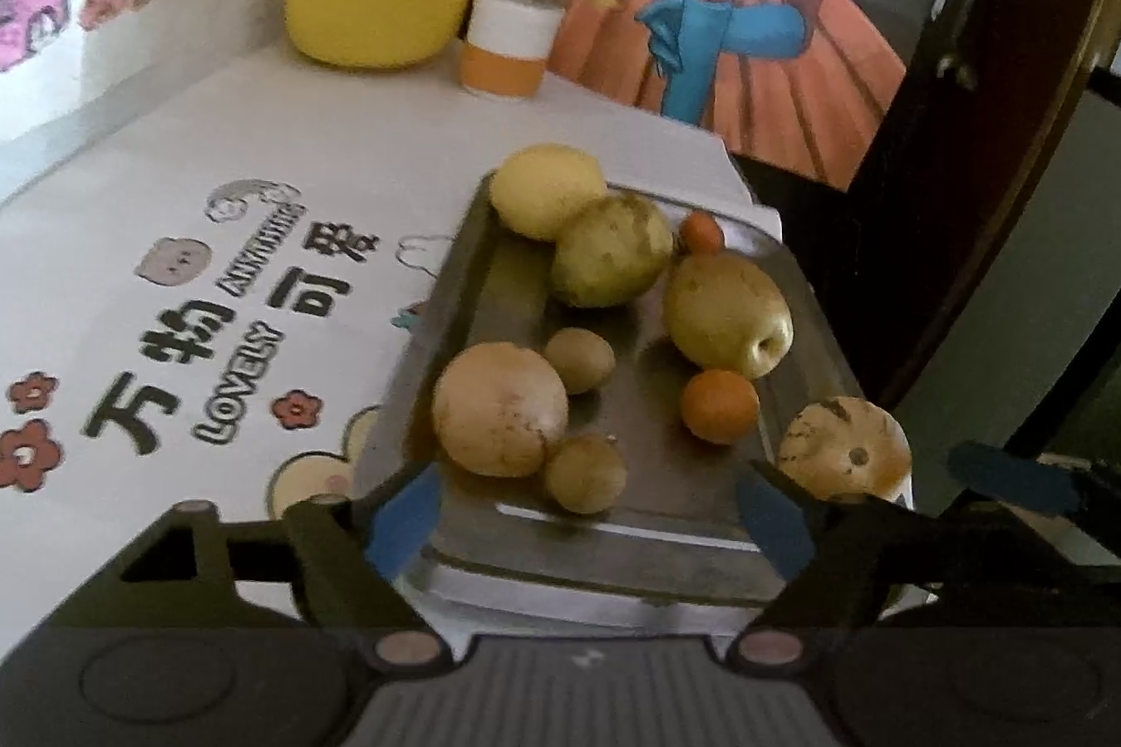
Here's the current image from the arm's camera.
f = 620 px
> Scanning the photo from top to bottom, which of the tan round fruit at (499, 401) or the white-and-orange cup would you reach first? Return JSON.
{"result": "the white-and-orange cup"}
> Suppose the wrist-camera picture is spun 180 degrees. Of the tan round fruit at (499, 401) or the white-and-orange cup, which ends up closer to the image's bottom? Return JSON.
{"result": "the white-and-orange cup"}
